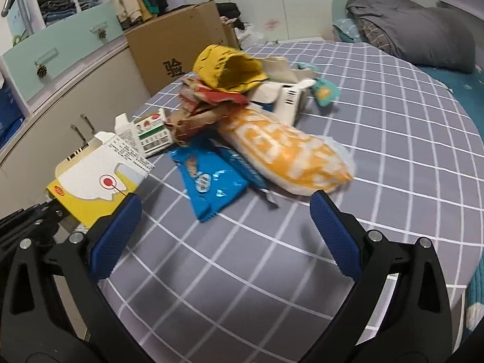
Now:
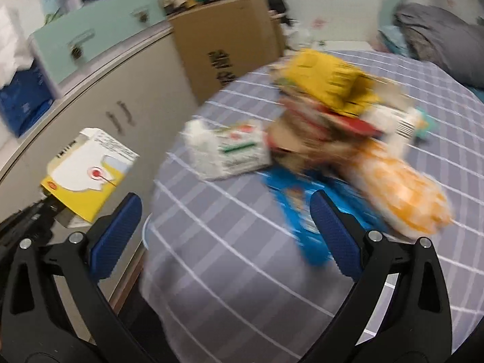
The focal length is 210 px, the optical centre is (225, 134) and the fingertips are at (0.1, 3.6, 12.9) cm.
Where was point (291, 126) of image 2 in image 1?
[182, 108]
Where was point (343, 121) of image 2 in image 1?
[206, 94]
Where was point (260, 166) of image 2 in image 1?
[167, 145]
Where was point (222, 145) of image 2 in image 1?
[139, 132]
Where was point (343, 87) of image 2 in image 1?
[219, 70]
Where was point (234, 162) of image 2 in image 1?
[147, 144]
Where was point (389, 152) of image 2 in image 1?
[264, 117]
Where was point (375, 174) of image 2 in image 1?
[246, 136]
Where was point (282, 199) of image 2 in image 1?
[184, 170]
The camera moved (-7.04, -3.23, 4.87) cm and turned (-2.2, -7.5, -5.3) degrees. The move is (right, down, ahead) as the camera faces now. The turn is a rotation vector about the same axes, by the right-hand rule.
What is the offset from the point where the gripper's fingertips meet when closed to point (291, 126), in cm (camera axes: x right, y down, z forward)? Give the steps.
Same point in image 1: (182, 108)
Lens distortion: small
With the camera's turn undone = (182, 108) rotated by (2.2, 7.5, 5.3) degrees = (213, 98)
Shift in x = 213 - 291 = -78 px
Pixels from centre = 213 - 225 = -12 px
Depth = (focal length × move right - pixels from centre × move ahead) / shift = (210 × (-7.04) - (-12) × 4.87) / (-78) = (-1478.4 - (-58.44)) / (-78) = -1419.96 / (-78) = 18.2 cm
Right of the camera ≈ 5.9 cm
Down from the camera ≈ -0.7 cm
Offset = (right, down, depth) - fingertips = (5.9, -0.7, 18.2) - (0.1, 3.6, 12.9) = (5.8, -4.3, 5.3) cm
Would closing now pinch that exact spot? no
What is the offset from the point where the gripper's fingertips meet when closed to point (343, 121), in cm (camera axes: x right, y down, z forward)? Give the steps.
Same point in image 1: (206, 94)
Lens distortion: too large to triangulate
Estimated depth ≈ 13.5 cm
Right of the camera ≈ 8.5 cm
Down from the camera ≈ -0.9 cm
Offset = (right, down, depth) - fingertips = (8.5, -0.9, 13.5) - (0.1, 3.6, 12.9) = (8.4, -4.5, 0.6) cm
Would closing now pinch that exact spot? no
